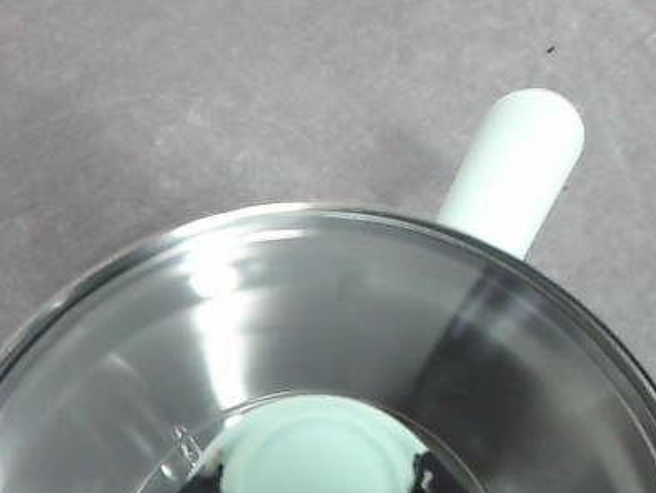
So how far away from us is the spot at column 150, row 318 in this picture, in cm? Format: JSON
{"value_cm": 17.8}
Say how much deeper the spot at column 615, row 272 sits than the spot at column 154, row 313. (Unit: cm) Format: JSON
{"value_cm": 16.8}
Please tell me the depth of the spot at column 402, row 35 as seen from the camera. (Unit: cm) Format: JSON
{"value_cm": 41.9}
